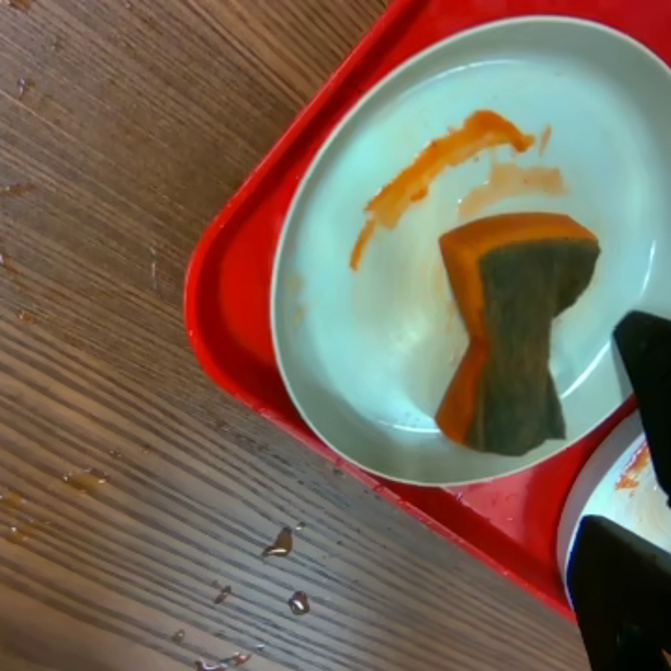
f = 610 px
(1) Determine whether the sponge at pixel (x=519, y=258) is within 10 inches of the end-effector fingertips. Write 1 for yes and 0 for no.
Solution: 1
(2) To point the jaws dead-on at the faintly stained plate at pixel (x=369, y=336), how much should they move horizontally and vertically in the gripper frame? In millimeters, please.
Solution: Right: 41 millimeters; down: 36 millimeters.
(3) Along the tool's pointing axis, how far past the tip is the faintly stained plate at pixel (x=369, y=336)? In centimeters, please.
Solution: 15.0 centimeters.
